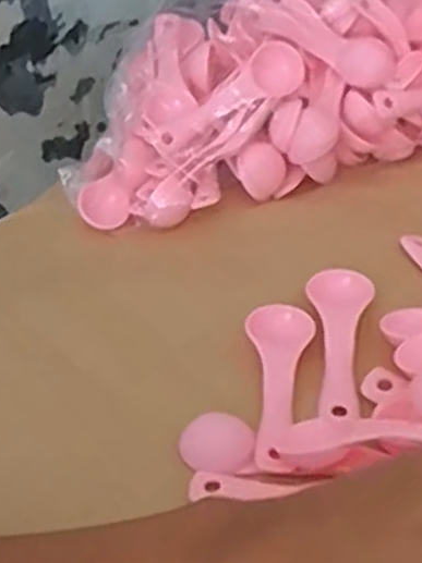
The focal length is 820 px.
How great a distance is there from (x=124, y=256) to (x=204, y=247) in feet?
0.174

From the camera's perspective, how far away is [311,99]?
0.571 meters

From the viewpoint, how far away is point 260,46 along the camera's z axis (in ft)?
1.822

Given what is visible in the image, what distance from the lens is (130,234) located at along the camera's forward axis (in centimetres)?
55.2

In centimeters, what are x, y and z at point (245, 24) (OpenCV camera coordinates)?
(2.3, -18.2, 58.4)

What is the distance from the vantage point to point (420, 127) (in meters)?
0.599

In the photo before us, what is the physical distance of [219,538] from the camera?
0.267 metres

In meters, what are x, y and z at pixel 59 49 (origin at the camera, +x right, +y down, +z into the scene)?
(-0.214, -0.327, 1.132)

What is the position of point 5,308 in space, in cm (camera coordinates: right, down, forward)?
(-12.6, 1.7, 49.2)

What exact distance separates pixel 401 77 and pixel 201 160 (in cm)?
14.5

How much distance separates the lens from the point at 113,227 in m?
0.555

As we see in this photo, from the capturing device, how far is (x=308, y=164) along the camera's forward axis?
1.877ft

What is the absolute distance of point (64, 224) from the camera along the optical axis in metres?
0.545

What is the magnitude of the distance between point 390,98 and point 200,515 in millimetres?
366

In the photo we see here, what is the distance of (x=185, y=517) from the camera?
0.930ft
